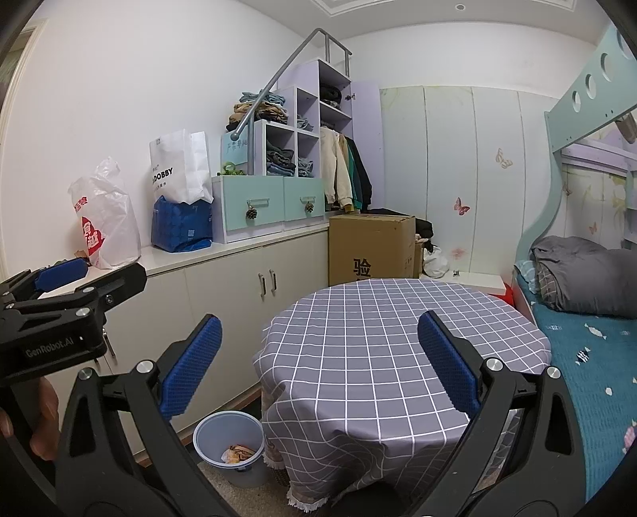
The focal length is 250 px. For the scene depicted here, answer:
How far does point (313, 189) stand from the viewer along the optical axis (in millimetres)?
1456

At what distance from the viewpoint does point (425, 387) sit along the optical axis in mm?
278

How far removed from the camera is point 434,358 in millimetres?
90

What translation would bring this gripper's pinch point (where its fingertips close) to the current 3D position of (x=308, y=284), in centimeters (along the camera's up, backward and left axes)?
(-18.7, -122.9, 6.2)

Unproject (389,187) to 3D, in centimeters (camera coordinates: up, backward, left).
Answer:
(45.3, -188.3, -56.3)

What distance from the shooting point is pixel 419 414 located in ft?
0.762

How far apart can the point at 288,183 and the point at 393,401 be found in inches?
46.22

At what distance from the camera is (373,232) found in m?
1.291

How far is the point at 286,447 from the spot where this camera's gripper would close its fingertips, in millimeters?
334

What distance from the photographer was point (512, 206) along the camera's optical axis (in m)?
1.380

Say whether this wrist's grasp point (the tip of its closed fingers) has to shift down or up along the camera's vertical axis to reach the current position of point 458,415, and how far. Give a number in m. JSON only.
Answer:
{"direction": "down", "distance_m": 0.177}

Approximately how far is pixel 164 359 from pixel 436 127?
6.640 feet

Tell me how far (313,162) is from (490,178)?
1.305 m

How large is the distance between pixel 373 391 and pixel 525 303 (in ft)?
4.507

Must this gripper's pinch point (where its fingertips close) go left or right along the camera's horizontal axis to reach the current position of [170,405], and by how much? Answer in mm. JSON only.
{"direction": "left", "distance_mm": 50}

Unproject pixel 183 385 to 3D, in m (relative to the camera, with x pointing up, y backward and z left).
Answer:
(-0.051, -0.068, 0.049)

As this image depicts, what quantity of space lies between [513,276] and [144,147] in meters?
2.491

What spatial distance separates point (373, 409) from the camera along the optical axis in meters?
0.254

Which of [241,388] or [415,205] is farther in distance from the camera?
[415,205]

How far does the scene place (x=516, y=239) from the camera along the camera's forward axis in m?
1.398

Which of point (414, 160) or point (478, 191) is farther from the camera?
point (414, 160)

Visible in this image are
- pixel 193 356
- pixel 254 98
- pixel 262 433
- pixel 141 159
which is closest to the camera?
pixel 193 356

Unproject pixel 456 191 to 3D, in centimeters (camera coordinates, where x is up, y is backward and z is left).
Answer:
(39.6, -160.8, -103.0)

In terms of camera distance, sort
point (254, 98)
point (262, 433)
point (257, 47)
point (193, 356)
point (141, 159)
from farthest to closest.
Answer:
point (257, 47)
point (254, 98)
point (141, 159)
point (262, 433)
point (193, 356)

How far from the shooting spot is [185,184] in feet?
2.728

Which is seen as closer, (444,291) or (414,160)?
(444,291)

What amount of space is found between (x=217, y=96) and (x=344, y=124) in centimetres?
108.2
